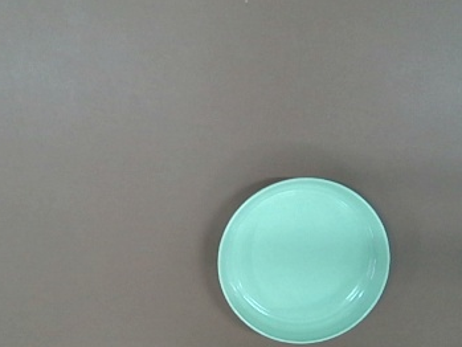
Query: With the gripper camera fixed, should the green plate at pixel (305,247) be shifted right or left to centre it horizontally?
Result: left
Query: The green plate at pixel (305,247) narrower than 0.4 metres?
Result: yes
